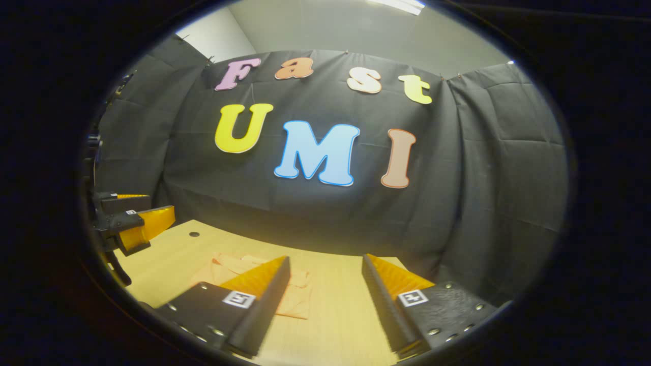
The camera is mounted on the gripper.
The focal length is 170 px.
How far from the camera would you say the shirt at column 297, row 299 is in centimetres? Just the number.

34.0

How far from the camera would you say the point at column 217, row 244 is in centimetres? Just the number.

53.1

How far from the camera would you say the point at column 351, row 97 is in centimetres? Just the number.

68.0

